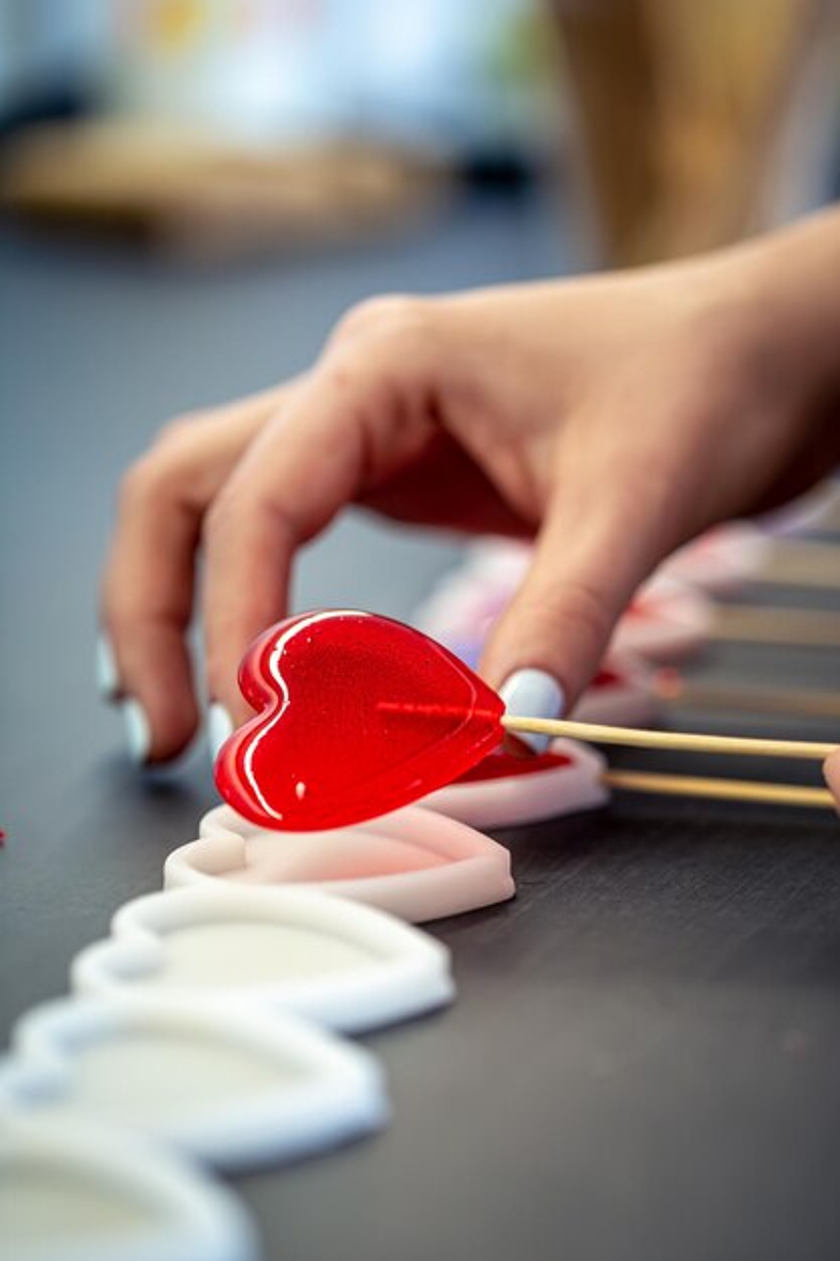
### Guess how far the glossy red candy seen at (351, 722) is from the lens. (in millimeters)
Estimated at 477 millimeters.

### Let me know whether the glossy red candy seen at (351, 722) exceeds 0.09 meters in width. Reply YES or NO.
NO

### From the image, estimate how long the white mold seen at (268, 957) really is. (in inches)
Probably 2.1 inches.

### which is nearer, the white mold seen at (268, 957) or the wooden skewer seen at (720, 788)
The white mold is nearer the lens.

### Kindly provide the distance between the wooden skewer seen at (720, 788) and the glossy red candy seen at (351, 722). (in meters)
Around 0.091 meters.

